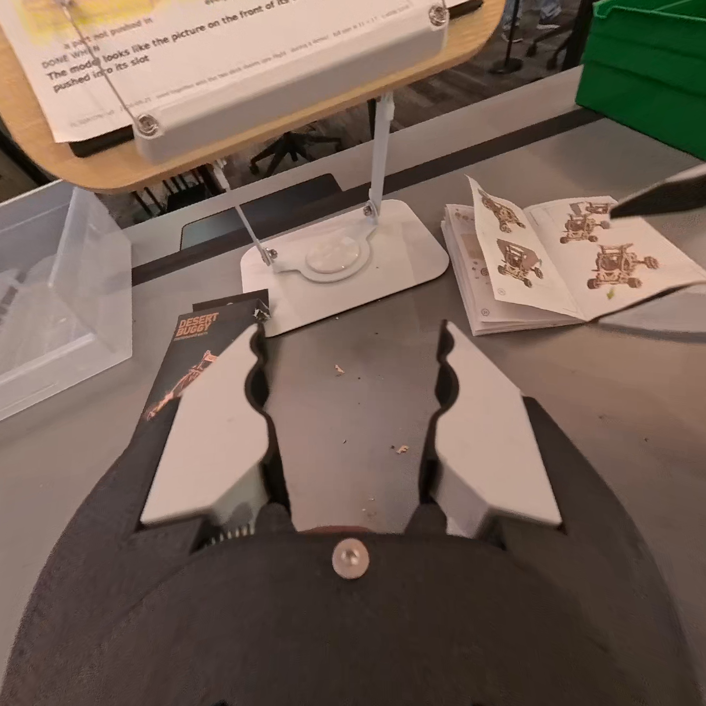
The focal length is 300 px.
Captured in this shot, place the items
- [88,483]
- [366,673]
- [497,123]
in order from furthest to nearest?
[497,123], [88,483], [366,673]

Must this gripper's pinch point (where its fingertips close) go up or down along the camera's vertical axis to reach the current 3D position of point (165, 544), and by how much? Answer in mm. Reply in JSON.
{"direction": "down", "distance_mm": 51}

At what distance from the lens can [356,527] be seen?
19.3 centimetres

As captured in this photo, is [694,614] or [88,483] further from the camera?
[88,483]

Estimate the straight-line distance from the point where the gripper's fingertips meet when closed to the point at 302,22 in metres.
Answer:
0.20

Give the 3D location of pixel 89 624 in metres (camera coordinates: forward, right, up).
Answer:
(0.045, -0.040, -0.041)

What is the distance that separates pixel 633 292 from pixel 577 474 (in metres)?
0.25

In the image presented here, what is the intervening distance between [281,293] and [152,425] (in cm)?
26.9

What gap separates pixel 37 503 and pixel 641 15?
2.545 feet

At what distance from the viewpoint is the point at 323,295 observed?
1.041ft

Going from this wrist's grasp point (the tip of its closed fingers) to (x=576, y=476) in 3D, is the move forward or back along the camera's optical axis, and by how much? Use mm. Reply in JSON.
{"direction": "back", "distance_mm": 86}

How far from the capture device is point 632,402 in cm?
20.3

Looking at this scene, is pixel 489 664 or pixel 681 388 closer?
pixel 489 664

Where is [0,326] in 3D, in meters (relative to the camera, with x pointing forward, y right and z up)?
(0.410, -0.487, 0.037)

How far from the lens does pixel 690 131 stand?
1.065 ft

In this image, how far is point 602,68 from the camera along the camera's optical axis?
392 mm

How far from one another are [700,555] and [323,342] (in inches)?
10.77

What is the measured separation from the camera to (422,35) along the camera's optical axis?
186 millimetres

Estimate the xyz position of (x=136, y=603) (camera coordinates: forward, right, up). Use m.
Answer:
(0.044, -0.032, -0.038)

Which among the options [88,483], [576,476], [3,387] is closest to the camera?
[576,476]

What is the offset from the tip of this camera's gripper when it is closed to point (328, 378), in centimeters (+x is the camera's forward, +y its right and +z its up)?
(11.0, -2.2, -3.8)

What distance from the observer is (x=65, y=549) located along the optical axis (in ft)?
0.18

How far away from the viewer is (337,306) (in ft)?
1.00

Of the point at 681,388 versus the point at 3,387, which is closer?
the point at 681,388

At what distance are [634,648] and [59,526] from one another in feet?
1.14

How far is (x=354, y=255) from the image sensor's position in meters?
0.34

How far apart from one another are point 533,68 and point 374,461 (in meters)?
3.31
